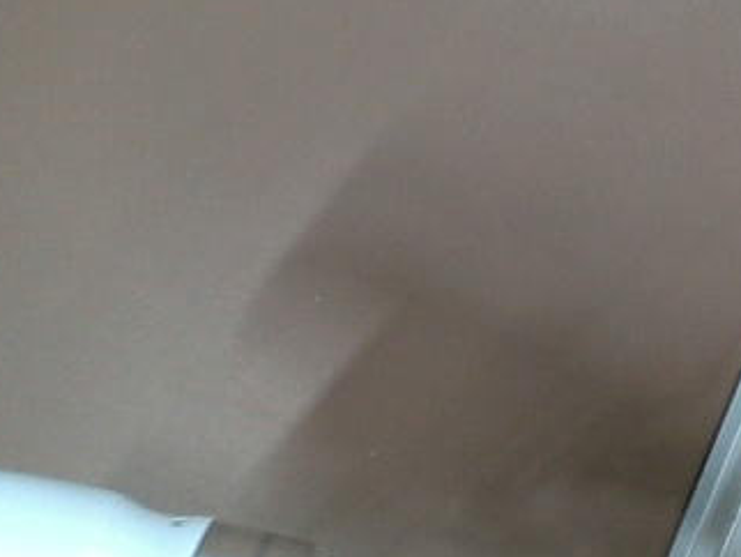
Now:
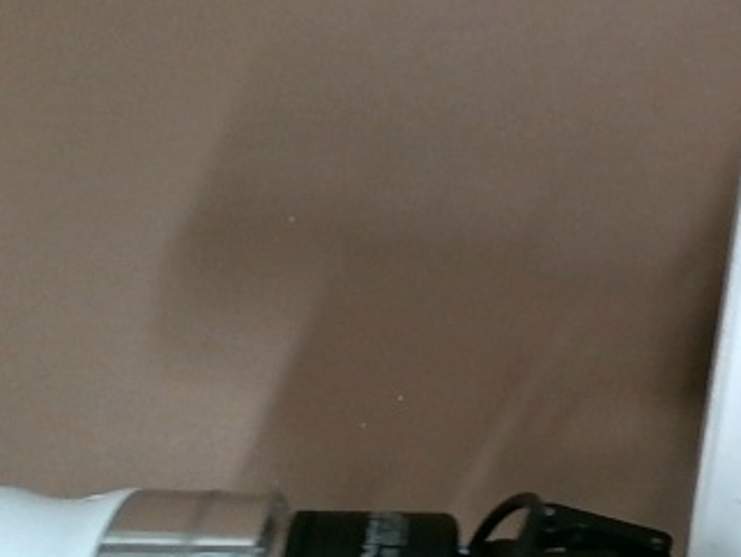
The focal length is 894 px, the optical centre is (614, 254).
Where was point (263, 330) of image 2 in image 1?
[276, 372]
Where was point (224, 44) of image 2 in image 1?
[296, 151]
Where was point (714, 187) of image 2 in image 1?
[653, 347]
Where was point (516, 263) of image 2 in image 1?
[486, 368]
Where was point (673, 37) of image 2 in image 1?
[647, 226]
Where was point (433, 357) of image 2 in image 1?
[404, 424]
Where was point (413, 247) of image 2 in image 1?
[407, 337]
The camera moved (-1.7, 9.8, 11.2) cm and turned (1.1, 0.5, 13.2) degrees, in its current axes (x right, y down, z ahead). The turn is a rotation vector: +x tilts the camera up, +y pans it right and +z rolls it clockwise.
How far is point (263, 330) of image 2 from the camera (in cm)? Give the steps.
Match in image 1: (276, 372)
Lens distortion: small
Corrected for the turn = (276, 372) rotated by (-1.1, -0.5, -13.2) degrees = (304, 465)
Disparity in y = 465 - 330 = 135 px
Pixels from centre = 465 - 254 = 211 px
Depth = (focal length * move down - pixels from centre * move ahead) / disparity = (894 * 9.8 - 211 * 11.2) / 135 = (8761.2 - 2363.2) / 135 = 6398 / 135 = 47.4 cm
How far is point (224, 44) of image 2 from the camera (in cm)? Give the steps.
Match in image 1: (296, 151)
Lens distortion: small
Corrected for the turn = (296, 151) rotated by (-1.1, -0.5, -13.2) degrees = (274, 244)
Disparity in y = 244 - 44 = 200 px
Pixels from centre = 244 - 254 = -10 px
Depth = (focal length * move down - pixels from centre * move ahead) / disparity = (894 * 9.8 - (-10) * 11.2) / 200 = (8761.2 - (-112)) / 200 = 8873.2 / 200 = 44.4 cm
